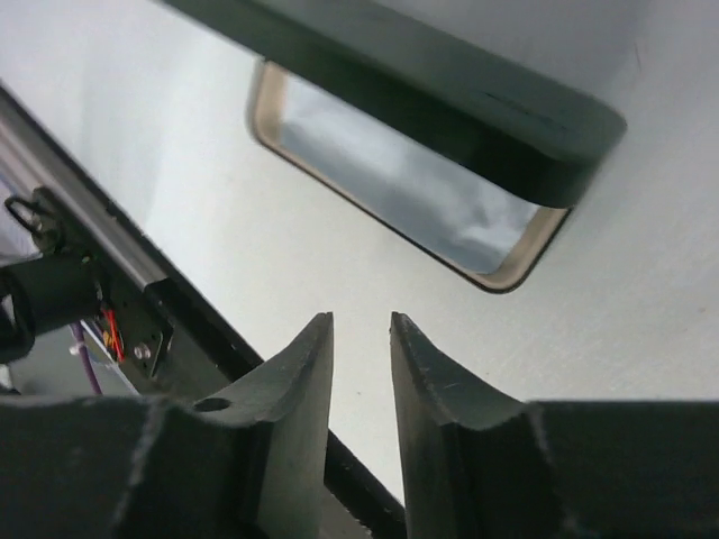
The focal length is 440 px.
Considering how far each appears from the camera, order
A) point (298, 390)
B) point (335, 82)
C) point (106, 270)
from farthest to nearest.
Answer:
point (106, 270)
point (335, 82)
point (298, 390)

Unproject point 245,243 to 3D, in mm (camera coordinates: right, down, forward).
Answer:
(-76, -19, 279)

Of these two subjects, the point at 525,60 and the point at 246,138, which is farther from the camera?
the point at 246,138

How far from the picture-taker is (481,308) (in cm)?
20.5

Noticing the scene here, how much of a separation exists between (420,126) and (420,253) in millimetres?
106

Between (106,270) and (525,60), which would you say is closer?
(525,60)

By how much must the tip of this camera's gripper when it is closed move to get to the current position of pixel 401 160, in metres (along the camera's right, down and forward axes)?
(0.018, -0.069, 0.055)

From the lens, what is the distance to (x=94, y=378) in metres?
0.453

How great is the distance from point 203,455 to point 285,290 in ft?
0.759

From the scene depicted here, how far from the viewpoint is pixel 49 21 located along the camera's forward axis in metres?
0.329

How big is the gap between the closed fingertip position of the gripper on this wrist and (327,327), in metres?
0.022

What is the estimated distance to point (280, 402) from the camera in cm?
7.6

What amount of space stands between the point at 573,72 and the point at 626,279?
0.264 feet

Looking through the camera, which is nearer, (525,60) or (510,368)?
(525,60)

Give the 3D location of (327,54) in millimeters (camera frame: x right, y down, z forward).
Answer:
(-10, -59, 118)

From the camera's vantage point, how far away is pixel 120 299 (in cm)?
36.4

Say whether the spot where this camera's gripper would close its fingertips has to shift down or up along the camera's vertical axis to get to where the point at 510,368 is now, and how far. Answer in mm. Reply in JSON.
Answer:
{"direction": "down", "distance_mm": 28}

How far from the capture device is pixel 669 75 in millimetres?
145

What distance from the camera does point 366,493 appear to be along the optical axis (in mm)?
295

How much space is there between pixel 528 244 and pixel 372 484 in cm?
19.3

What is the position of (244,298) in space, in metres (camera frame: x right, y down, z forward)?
(-0.081, 0.017, 0.295)

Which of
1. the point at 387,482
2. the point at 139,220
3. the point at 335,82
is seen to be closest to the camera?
the point at 335,82

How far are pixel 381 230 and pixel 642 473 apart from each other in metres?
0.195

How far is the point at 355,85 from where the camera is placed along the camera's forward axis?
0.385 ft

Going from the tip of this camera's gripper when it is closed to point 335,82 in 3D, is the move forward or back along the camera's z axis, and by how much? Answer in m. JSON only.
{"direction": "back", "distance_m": 0.029}

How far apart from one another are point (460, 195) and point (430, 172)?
1.7 centimetres

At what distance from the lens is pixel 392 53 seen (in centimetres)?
12.1
